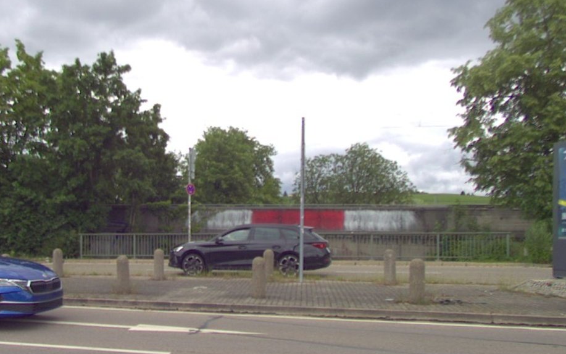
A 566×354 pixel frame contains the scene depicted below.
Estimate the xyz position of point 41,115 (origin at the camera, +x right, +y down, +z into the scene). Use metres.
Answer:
(-10.43, -2.66, 25.59)

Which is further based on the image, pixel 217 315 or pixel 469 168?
pixel 469 168

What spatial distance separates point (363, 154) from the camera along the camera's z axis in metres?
57.4

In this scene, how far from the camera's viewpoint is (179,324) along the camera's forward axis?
8.99 metres

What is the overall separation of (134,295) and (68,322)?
2.68 metres

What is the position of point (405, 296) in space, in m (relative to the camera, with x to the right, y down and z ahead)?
(2.17, 2.13, 11.67)

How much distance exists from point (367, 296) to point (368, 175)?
141ft

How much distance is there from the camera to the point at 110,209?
2597cm

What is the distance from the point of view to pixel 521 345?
8059 millimetres

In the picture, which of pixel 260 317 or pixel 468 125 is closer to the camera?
pixel 260 317

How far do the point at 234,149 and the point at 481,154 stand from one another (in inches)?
987

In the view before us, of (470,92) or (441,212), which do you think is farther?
(441,212)

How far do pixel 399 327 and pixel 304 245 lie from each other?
16.9 ft

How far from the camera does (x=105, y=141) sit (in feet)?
82.0

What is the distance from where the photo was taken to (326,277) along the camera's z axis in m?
16.5

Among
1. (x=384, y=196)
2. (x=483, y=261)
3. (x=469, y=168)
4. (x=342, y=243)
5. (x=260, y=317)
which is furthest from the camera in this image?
(x=384, y=196)

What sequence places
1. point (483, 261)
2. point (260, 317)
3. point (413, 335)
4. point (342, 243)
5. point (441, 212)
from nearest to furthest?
1. point (413, 335)
2. point (260, 317)
3. point (342, 243)
4. point (483, 261)
5. point (441, 212)

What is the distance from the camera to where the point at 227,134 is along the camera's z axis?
46.5 m

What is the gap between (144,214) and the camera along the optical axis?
3210 centimetres

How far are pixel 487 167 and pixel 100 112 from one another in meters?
15.3

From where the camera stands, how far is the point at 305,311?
33.3 feet

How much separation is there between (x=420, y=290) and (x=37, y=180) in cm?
1736

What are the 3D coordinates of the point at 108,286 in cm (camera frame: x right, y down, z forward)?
(-385, 236, 1317)
